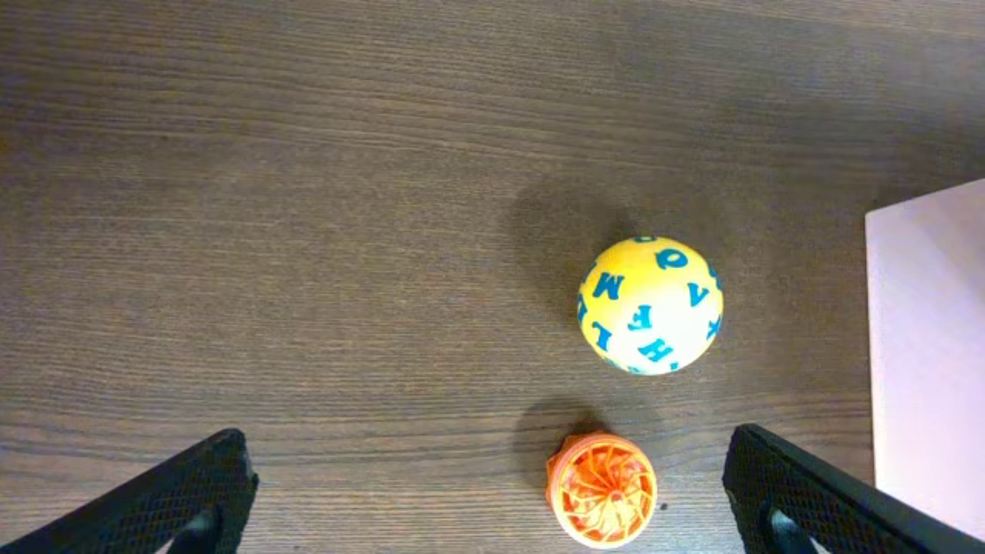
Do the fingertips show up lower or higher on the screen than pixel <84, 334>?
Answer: In the photo, the fingertips appear lower than pixel <84, 334>.
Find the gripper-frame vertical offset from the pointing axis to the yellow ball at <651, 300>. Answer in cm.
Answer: Shift 2.9 centimeters down.
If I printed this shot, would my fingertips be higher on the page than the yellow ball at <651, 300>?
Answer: Nope.
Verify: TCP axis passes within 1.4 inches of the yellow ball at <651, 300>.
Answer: Nope
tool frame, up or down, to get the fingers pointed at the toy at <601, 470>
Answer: You'd move down.
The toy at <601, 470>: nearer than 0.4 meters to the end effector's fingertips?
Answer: Yep
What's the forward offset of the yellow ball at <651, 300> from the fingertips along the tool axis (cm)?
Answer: Looks like 11.5 centimeters.
